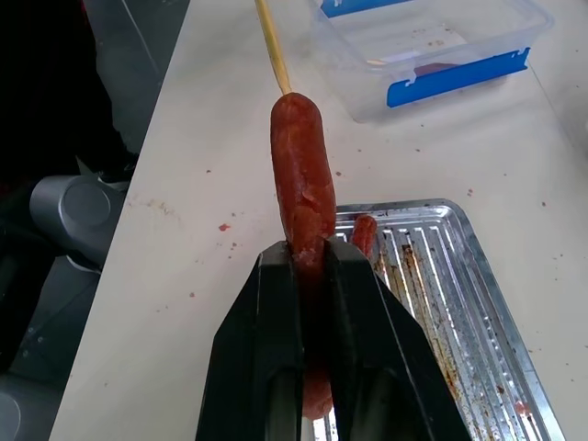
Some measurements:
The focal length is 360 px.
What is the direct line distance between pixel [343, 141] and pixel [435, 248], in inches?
From pixel [343, 141] to pixel [435, 248] it is 5.0 inches.

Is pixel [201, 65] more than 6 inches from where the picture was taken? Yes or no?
yes

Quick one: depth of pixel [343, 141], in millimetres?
Pixel [343, 141] lies at roughly 330 millimetres from the camera.

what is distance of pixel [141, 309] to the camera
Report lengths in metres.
From where the picture was taken, pixel [141, 309] is about 0.246 metres away.

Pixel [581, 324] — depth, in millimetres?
Pixel [581, 324] appears at a camera distance of 242 millimetres.

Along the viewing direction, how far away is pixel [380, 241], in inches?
Pixel [380, 241] has a depth from the camera of 10.7 inches.

